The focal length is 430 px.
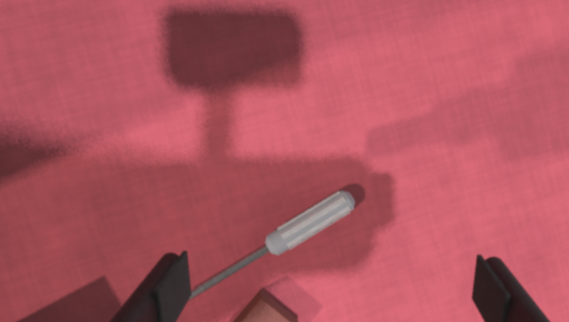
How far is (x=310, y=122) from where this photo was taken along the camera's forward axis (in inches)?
10.30

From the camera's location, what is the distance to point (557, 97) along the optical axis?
10.87 inches

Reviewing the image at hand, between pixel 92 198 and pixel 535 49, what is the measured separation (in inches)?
11.45

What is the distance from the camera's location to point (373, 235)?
10.34 inches

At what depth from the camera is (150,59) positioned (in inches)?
10.04

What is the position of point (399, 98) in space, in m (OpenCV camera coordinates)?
(0.073, -0.039, 0.267)

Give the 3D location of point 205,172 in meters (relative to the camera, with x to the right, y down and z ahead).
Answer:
(-0.045, 0.007, 0.256)

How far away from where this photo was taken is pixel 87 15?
253mm

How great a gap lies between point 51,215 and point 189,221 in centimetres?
7.3

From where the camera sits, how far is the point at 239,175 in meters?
0.257

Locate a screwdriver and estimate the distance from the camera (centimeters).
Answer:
(291,234), 24.4 centimeters

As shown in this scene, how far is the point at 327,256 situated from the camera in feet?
0.852

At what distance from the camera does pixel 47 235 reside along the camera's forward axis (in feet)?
0.812
